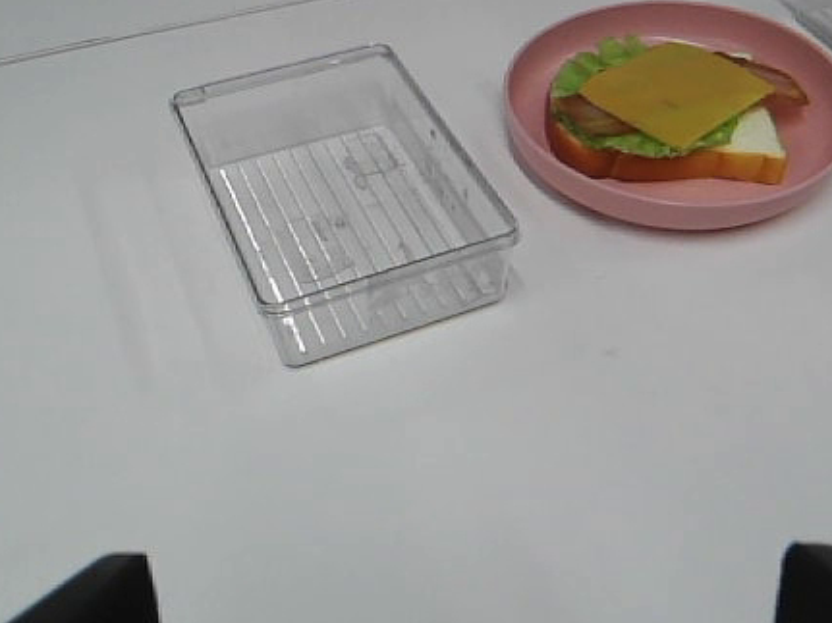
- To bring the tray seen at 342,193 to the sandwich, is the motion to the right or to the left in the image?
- Right
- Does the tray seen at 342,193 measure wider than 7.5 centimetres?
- Yes
